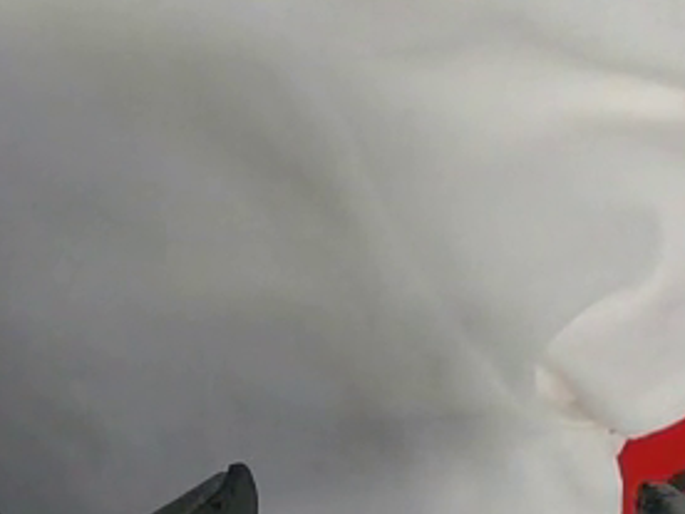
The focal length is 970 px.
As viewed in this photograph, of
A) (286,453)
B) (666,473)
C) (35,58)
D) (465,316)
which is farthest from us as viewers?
(666,473)

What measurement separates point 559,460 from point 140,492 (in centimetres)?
11.0

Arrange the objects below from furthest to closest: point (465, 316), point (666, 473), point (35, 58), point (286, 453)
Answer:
point (666, 473)
point (465, 316)
point (286, 453)
point (35, 58)

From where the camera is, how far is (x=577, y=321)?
0.651 ft

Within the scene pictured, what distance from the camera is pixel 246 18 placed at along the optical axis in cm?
17.7

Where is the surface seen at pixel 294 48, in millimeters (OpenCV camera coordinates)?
(-8, -37, 183)

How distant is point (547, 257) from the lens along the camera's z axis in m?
0.21

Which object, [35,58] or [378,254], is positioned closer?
[35,58]

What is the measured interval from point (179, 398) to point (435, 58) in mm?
84

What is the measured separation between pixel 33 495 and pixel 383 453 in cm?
7.2

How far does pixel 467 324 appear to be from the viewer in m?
0.21

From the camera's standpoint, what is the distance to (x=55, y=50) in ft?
0.53

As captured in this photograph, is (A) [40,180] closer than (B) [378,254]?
Yes

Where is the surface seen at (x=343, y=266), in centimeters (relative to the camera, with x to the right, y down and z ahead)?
(0.1, 0.2, 19.4)

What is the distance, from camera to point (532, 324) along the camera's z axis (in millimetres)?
221

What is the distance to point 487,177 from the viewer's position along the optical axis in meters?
0.21

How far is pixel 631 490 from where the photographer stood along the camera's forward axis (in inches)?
10.09

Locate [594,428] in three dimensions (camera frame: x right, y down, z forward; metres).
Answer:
(0.065, 0.044, 0.244)

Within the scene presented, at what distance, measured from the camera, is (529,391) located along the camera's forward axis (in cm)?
22.7

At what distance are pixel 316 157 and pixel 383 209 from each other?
0.061 feet

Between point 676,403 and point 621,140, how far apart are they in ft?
0.20

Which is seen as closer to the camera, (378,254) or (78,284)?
(78,284)

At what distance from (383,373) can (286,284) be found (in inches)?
1.22
